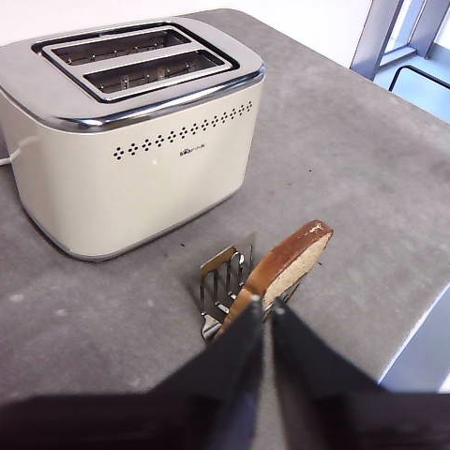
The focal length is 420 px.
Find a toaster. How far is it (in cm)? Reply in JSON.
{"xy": [130, 159], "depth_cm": 37.3}
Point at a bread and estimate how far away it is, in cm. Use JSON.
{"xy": [289, 263], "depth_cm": 32.9}
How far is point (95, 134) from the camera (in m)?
0.336
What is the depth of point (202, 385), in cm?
8.1
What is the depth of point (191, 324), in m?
0.425
